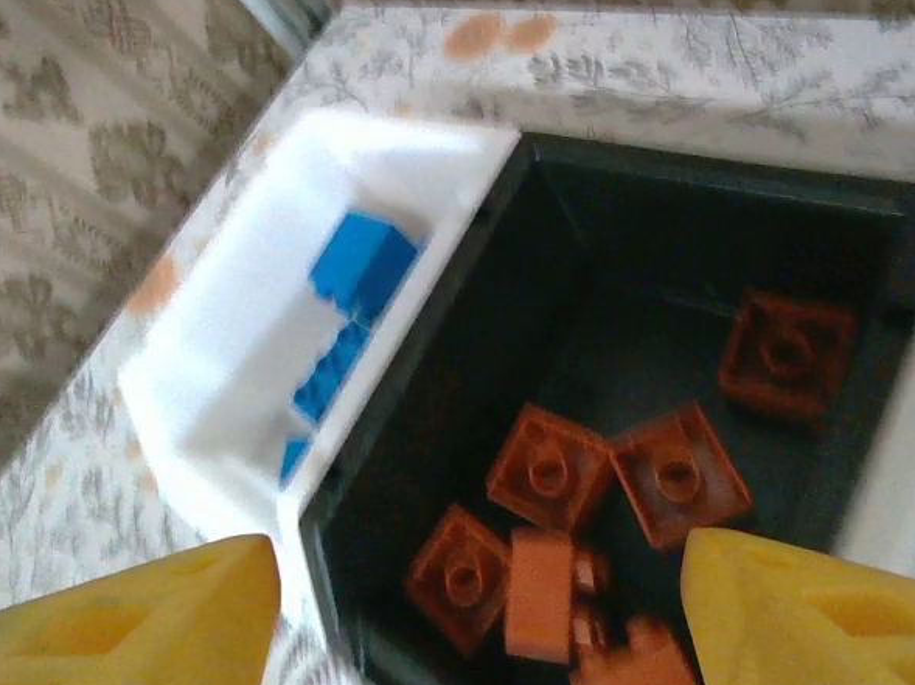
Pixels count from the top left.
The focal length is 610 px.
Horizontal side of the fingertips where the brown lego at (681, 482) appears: right
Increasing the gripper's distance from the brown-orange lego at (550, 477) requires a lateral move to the left.
